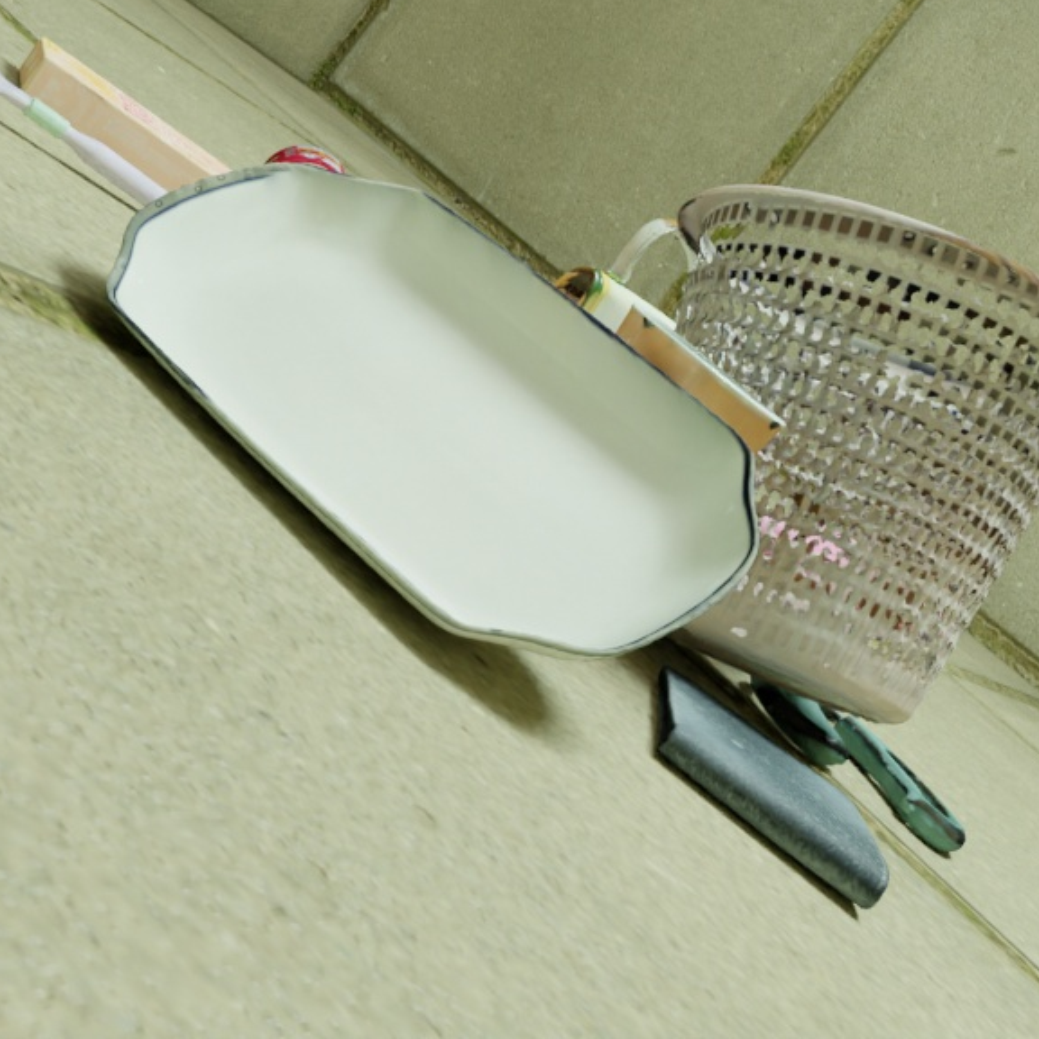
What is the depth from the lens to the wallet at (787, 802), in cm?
65.2
